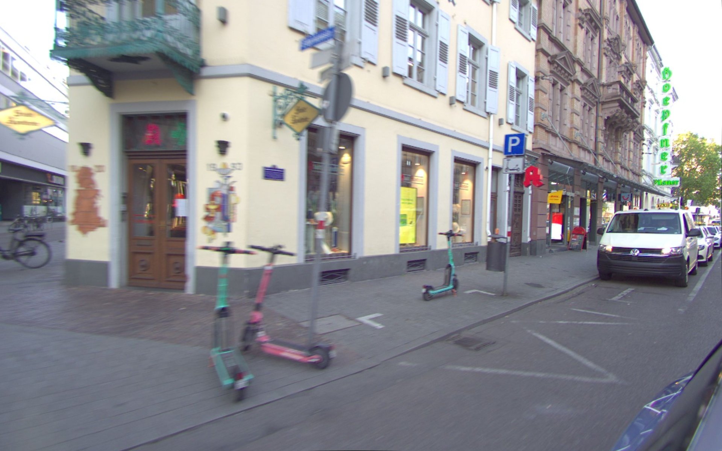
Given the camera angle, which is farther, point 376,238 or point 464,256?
point 464,256

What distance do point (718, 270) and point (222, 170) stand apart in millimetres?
14870

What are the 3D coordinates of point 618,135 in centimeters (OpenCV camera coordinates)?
(1670, -522, 2373)

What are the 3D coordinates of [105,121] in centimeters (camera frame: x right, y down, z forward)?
(-454, -174, 676)

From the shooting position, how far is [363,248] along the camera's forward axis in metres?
8.19

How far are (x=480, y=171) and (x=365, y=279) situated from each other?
597 cm

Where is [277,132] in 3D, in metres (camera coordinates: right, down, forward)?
(-1.40, -1.52, 6.62)

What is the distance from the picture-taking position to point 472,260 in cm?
1160

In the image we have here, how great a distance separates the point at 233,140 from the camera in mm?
6271

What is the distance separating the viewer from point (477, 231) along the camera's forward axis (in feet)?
39.3

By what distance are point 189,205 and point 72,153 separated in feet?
8.46

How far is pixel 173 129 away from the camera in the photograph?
22.7 feet

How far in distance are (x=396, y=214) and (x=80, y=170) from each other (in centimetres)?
646

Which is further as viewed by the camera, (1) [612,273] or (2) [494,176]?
(2) [494,176]

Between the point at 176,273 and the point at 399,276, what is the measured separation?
15.3 feet

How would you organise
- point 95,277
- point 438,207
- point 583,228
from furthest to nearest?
point 583,228 → point 438,207 → point 95,277

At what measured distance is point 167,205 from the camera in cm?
683

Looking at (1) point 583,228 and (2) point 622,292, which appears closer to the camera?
(2) point 622,292

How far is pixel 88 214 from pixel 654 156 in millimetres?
41756

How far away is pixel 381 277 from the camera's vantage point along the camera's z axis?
8416 mm

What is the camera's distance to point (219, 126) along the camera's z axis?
6.34 m

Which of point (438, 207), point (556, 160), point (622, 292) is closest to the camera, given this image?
point (622, 292)

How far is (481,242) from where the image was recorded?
11.9 m
